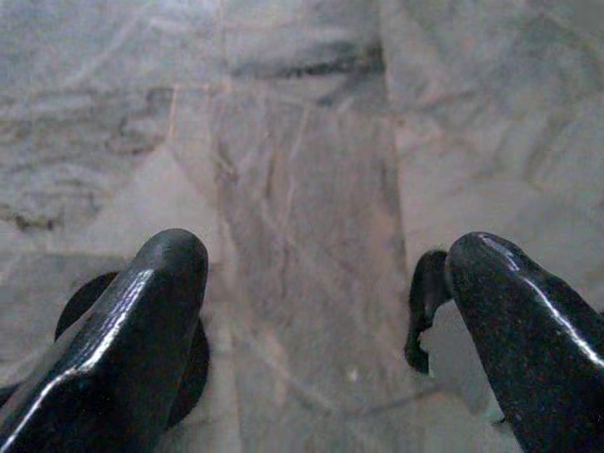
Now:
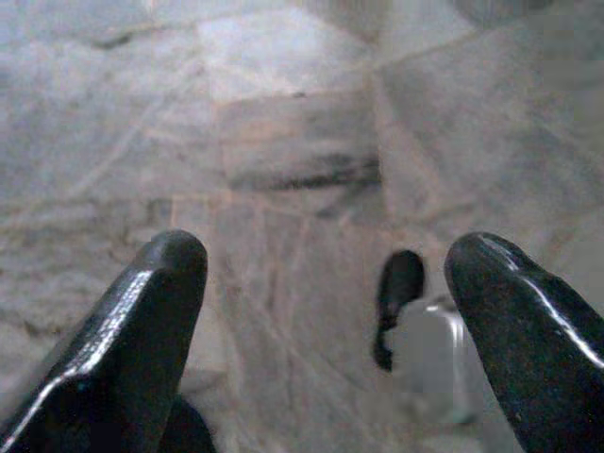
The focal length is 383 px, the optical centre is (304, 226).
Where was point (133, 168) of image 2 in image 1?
[133, 57]
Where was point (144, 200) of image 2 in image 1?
[144, 90]
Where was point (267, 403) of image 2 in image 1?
[261, 294]
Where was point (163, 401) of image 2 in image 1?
on the gripper
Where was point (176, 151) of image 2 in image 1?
[178, 39]
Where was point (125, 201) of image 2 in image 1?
[123, 90]
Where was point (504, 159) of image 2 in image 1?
[504, 46]
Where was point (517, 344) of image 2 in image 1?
on the gripper
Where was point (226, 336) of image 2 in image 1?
[221, 226]
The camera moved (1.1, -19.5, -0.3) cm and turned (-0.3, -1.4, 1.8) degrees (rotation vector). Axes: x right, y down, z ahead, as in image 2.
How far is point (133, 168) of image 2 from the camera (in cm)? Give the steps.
Same point in image 1: (133, 57)
Lens distortion: small
Without the rotation = (133, 57) rotated by (0.3, 1.4, -1.8) degrees = (139, 62)
Shift in y = 62 - 168 = -106 px
Pixels from centre = 62 - 226 = -164 px
Depth = (focal length * move down - pixels from centre * move ahead) / shift = (383 * (-19.5) - (-164) * (-0.3)) / (-106) = (-7468.5 - 49.2) / (-106) = -7517.7 / (-106) = 70.9 cm
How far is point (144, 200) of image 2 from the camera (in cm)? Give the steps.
Same point in image 1: (144, 90)
Lens distortion: small
Without the rotation = (144, 90) rotated by (0.3, 1.4, -1.8) degrees = (150, 94)
Shift in y = 94 - 200 = -106 px
Pixels from centre = 94 - 226 = -132 px
Depth = (focal length * move down - pixels from centre * move ahead) / shift = (383 * (-19.5) - (-132) * (-0.3)) / (-106) = (-7468.5 - 39.6) / (-106) = -7508.1 / (-106) = 70.8 cm
